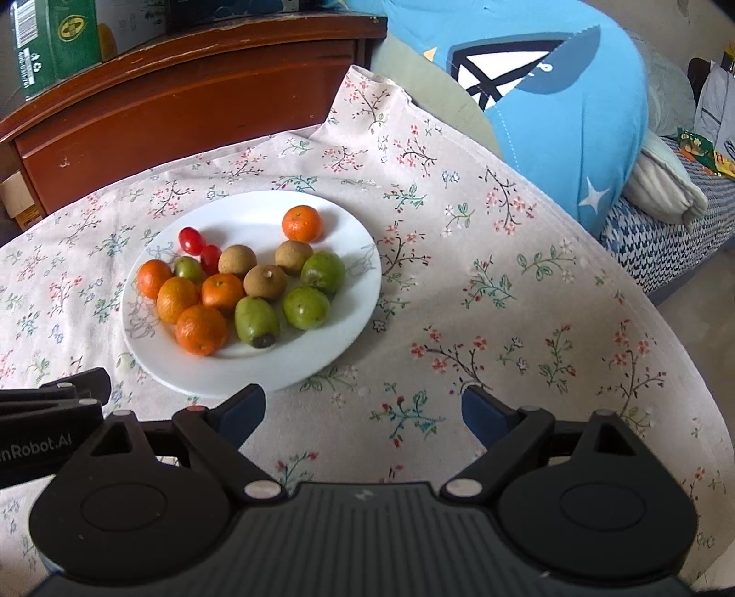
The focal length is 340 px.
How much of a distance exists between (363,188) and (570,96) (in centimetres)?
21.6

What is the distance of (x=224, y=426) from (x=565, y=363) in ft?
0.75

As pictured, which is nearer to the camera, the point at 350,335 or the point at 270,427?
the point at 270,427

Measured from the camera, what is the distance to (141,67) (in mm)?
223

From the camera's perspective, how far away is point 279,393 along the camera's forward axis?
201 mm

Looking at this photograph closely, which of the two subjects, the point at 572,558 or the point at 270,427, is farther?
the point at 270,427

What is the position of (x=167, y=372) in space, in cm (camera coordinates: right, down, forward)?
(-12.4, 4.0, 18.9)

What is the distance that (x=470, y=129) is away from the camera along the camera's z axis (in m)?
0.24

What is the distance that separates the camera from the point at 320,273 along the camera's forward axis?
226 millimetres

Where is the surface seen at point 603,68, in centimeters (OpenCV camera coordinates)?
(14.0, -14.0, 12.3)

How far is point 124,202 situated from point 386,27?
0.36 meters

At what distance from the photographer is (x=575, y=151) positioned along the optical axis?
16.8 cm

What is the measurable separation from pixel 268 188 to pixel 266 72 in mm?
144

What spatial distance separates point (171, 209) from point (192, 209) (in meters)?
0.03

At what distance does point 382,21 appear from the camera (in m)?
0.29

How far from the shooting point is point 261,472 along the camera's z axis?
62 millimetres

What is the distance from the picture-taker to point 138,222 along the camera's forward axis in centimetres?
29.5

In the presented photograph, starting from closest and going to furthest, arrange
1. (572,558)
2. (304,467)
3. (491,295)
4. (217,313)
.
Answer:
(572,558) < (304,467) < (217,313) < (491,295)

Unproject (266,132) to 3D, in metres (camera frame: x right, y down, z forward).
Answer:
(-0.118, -0.216, 0.369)

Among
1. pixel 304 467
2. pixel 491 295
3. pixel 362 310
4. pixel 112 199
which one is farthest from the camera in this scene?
pixel 112 199

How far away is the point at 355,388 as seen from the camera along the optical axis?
207 millimetres

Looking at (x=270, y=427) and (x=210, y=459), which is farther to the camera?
(x=270, y=427)

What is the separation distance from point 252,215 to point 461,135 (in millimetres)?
195
